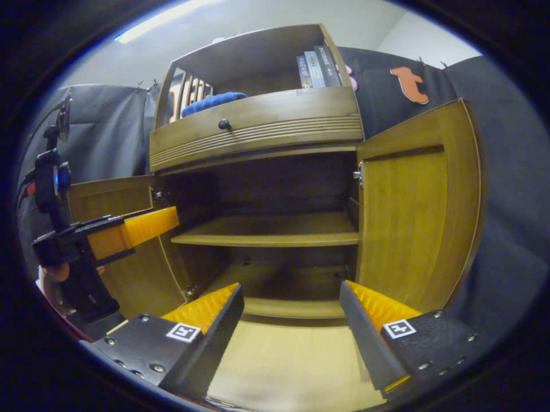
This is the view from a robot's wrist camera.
Give me the depth of point (270, 345).
(A) 36.7 cm (B) 24.1 cm (C) 10.4 cm (D) 15.8 cm
Answer:
(A)
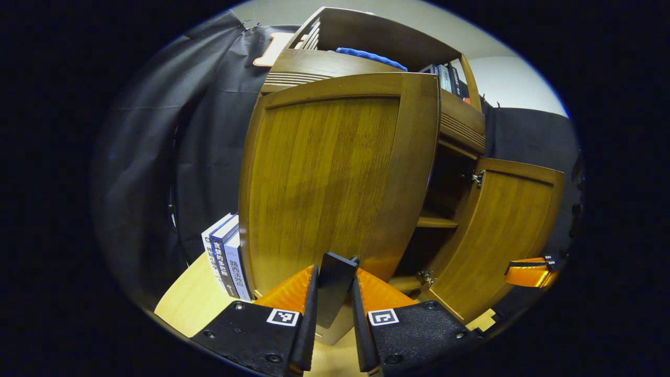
Give me the depth of point (202, 235).
(A) 65.9 cm (B) 28.1 cm (C) 43.0 cm
Answer:
(B)
